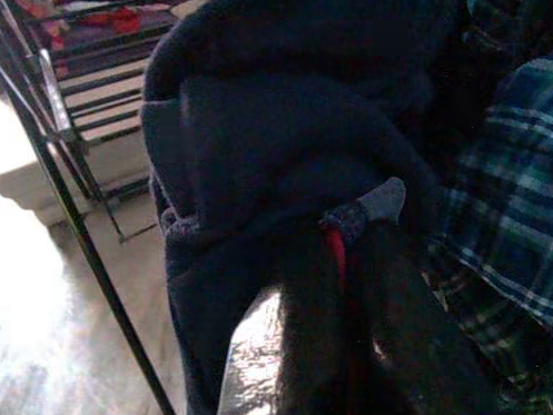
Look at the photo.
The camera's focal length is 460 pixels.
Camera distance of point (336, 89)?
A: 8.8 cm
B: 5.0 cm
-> A
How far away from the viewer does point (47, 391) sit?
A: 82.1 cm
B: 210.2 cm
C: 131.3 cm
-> A
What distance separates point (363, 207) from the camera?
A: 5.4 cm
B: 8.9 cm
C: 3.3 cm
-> B
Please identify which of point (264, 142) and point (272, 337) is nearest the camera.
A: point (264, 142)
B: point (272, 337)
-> B
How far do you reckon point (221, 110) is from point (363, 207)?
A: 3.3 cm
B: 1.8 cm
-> A
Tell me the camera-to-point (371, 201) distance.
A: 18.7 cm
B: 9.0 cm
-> B
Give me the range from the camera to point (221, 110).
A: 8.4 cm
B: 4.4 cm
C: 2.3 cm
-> A
